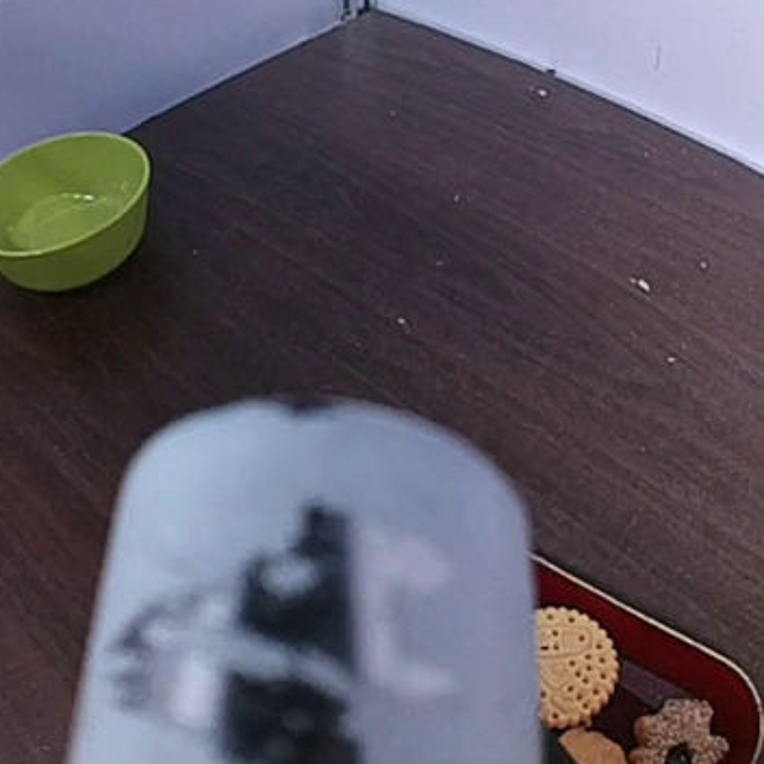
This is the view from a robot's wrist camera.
Prompt: Which sits nearest the claw tips: the red tray located at (667, 665) or the green bowl located at (59, 220)? Answer in a sentence.
Response: My pick is the red tray.

